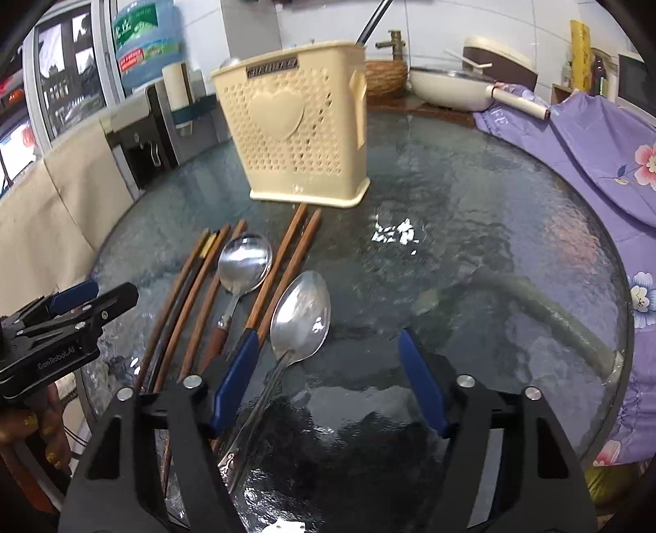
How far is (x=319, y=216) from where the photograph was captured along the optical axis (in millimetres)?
228

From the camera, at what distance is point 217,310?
0.560 feet

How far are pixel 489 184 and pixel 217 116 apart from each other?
996 mm

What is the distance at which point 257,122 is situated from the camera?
205mm

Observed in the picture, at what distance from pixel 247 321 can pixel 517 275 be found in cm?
20.8

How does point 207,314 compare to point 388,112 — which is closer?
point 207,314

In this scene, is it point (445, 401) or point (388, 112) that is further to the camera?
point (388, 112)

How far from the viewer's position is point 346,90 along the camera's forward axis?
163 mm

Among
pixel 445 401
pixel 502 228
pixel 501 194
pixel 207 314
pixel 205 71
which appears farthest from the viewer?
pixel 205 71

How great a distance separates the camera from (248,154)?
0.788ft

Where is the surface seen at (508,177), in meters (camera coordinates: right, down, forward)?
(0.257, -0.124, 0.275)

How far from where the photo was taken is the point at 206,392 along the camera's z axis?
0.070 m

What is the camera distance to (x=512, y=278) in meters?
0.161

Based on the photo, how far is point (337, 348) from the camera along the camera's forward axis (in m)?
0.144

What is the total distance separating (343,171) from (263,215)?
0.096 meters

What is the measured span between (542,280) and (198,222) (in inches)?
14.04

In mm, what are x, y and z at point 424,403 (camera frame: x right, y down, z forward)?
(35, 51, 77)

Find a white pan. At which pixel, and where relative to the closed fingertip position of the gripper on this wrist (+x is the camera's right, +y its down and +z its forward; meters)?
[446, 90], offset (0.327, -0.516, 0.387)
